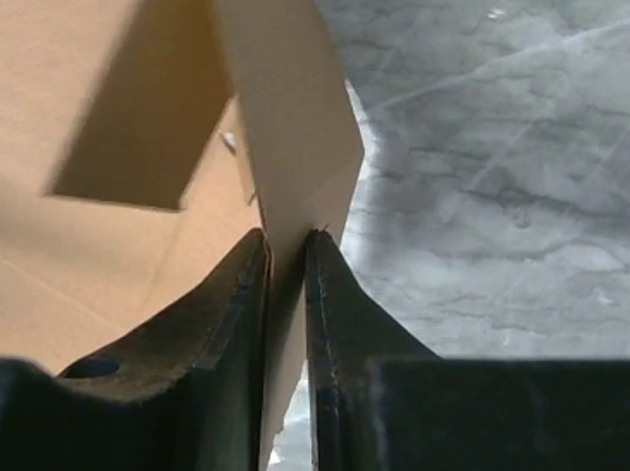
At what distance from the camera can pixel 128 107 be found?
0.122 m

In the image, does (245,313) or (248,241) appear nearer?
(245,313)

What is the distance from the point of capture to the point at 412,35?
0.182 m

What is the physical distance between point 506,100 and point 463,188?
2.9 centimetres

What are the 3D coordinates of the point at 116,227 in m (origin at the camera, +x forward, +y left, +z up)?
(0.235, 0.069, 0.003)

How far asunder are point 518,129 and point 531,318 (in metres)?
0.060

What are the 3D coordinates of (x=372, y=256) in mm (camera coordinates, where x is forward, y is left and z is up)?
(215, -18, -6)

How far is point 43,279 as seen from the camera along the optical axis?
256 millimetres

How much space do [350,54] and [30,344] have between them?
0.580ft

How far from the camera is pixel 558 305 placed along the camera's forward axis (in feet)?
0.671

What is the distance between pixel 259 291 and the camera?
0.404ft

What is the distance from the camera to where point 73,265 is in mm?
248

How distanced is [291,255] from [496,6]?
0.090m

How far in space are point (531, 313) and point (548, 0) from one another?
0.093 metres

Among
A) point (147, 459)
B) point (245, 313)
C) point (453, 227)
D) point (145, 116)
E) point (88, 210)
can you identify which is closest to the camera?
point (147, 459)

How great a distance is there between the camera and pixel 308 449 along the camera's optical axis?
0.259 metres

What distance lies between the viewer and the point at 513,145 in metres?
0.187

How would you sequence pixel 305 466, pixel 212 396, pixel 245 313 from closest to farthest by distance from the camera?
pixel 212 396
pixel 245 313
pixel 305 466

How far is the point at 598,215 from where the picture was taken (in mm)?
189

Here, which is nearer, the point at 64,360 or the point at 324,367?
the point at 324,367

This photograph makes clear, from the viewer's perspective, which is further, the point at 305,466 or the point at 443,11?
the point at 305,466

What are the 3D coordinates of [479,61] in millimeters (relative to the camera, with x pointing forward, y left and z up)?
(180, -44, 47)

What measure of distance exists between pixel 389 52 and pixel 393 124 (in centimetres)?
2.1
